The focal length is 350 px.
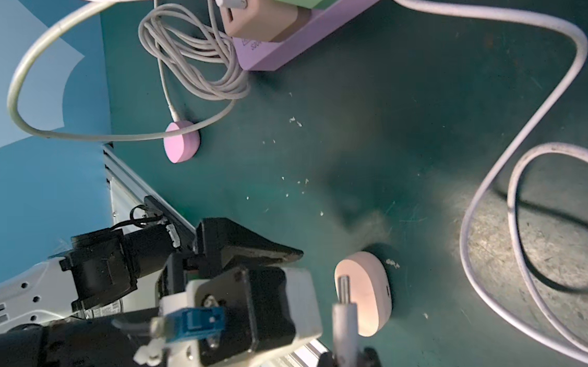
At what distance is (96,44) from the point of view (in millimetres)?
680

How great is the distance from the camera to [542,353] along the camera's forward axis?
0.643 feet

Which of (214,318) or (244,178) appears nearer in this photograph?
(214,318)

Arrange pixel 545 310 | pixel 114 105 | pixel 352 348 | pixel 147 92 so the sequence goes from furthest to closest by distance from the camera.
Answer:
pixel 114 105 > pixel 147 92 > pixel 545 310 > pixel 352 348

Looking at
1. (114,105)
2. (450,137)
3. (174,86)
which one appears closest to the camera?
(450,137)

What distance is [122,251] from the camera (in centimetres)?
51.7

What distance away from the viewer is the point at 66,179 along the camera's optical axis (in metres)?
0.76

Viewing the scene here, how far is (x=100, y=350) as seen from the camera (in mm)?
182

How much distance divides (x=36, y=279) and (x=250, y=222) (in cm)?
26.0

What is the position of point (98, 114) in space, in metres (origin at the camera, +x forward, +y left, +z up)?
(0.734, 0.370, 0.126)

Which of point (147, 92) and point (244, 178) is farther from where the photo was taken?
point (147, 92)

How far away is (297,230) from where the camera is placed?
353mm

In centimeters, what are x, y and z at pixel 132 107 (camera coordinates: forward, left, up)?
(62.3, 26.2, 12.0)

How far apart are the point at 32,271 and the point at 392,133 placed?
1.495 feet

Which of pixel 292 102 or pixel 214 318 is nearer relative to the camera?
pixel 214 318

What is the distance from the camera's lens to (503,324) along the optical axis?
21.1 cm

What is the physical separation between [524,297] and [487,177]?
0.07 meters

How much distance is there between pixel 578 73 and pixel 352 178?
0.16 metres

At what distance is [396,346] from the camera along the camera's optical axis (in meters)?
0.28

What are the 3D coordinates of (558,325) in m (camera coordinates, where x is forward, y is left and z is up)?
(0.174, -0.143, -0.072)

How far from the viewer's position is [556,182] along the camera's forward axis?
0.566ft

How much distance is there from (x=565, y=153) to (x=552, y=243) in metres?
0.05

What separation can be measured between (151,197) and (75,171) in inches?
9.20
